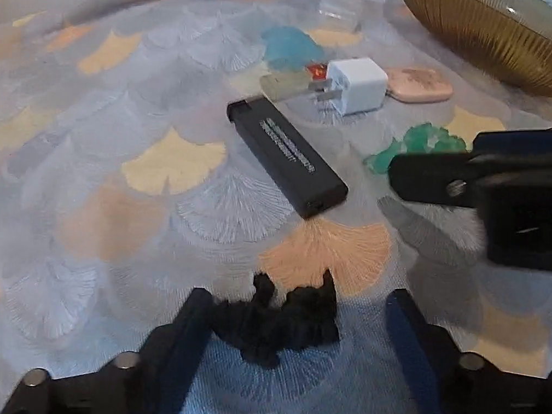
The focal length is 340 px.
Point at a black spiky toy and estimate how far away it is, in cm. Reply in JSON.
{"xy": [282, 323], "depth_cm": 10.8}
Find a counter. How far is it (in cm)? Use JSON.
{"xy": [27, 181], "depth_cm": 14.9}
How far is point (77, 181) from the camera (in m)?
0.152
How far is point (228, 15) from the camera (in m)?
0.239
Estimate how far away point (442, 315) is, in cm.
12.7
